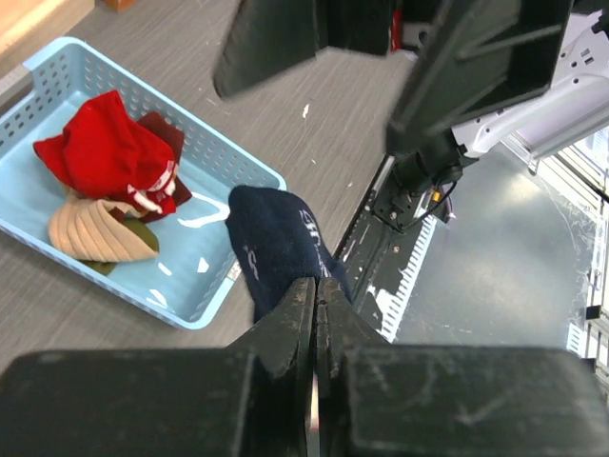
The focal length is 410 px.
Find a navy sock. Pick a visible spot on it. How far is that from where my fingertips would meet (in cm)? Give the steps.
Where the fingertips would meet: pixel (313, 280), depth ~ 14.9 cm
Navy sock: pixel (271, 223), depth ~ 15.7 cm
Forward = object depth - fingertip depth = 15.7 - 14.9 = 0.8 cm
Right of the fingertips ~ -1.6 cm
Down from the fingertips ~ -2.1 cm
Total distance = sqrt(forward**2 + right**2 + down**2) = sqrt(0.8**2 + (-1.6)**2 + (-2.1)**2) = 2.8 cm
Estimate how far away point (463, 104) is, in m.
0.14
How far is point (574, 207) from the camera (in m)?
0.91
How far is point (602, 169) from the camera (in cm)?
101.6
